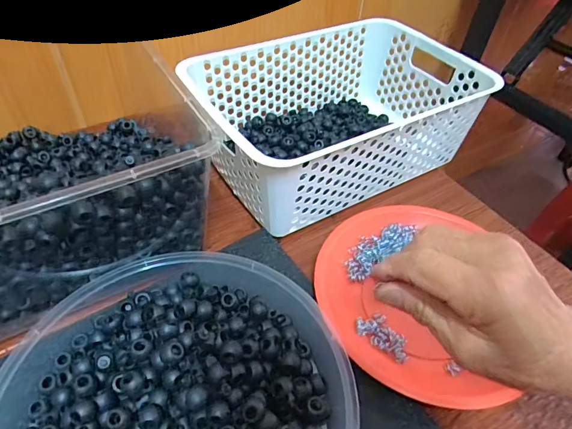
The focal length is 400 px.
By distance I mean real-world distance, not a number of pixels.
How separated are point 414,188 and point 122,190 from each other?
325mm

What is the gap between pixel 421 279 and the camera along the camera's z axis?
0.218 m

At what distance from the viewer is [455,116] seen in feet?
1.366

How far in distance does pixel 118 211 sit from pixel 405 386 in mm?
249

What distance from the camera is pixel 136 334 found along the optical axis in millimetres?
296

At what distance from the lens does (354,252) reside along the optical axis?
1.278 feet

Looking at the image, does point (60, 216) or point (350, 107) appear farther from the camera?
point (350, 107)

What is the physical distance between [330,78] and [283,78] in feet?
0.250

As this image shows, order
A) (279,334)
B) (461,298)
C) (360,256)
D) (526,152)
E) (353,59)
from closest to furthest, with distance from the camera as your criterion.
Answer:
(461,298)
(279,334)
(360,256)
(353,59)
(526,152)

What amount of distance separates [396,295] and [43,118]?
478mm

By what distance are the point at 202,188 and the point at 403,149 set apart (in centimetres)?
21.6

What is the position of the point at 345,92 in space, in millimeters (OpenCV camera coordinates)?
(85, -174, 576)

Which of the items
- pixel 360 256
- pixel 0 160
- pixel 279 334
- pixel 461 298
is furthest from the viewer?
pixel 0 160

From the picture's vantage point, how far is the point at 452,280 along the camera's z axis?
20.7 centimetres

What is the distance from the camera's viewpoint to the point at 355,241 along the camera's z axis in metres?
0.397

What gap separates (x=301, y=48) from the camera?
496mm

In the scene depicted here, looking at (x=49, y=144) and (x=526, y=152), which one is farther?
(x=526, y=152)

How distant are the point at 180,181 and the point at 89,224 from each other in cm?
7.0

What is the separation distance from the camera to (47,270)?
296 millimetres

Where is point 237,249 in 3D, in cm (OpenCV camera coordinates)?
(-4.7, 3.4, 39.5)

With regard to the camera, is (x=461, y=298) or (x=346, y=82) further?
(x=346, y=82)

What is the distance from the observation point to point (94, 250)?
305 mm

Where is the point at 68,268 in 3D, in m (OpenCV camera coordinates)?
(-0.165, 0.041, 0.305)
